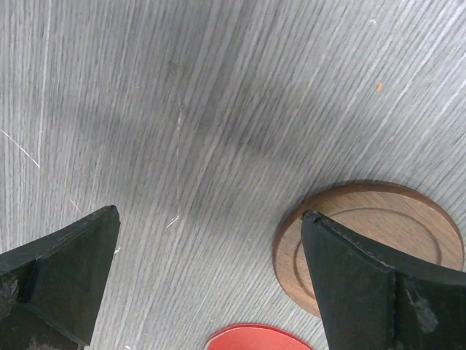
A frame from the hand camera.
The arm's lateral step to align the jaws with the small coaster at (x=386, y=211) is 8.2 centimeters to the right.
